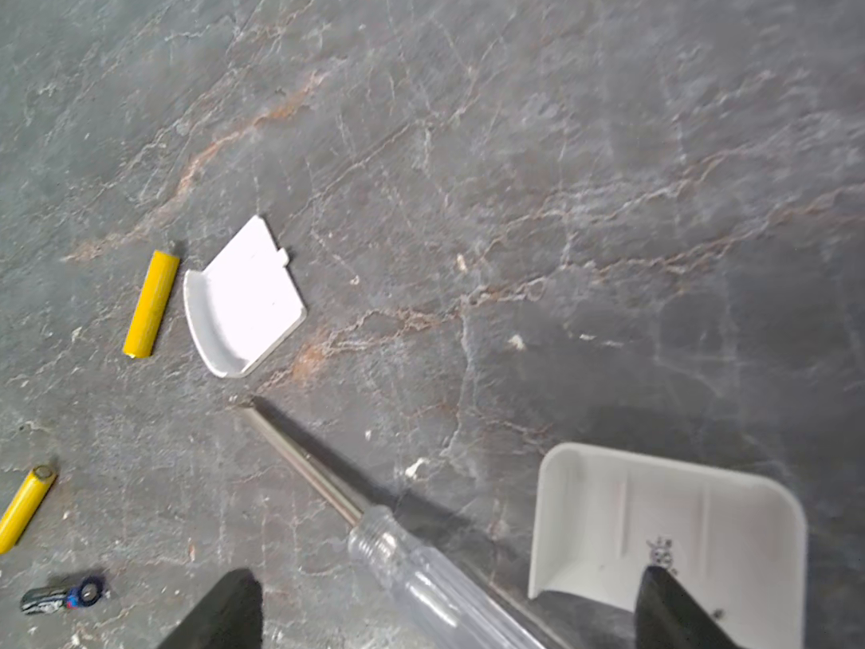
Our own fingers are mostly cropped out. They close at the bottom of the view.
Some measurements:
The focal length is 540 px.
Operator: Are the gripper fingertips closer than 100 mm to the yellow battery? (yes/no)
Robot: no
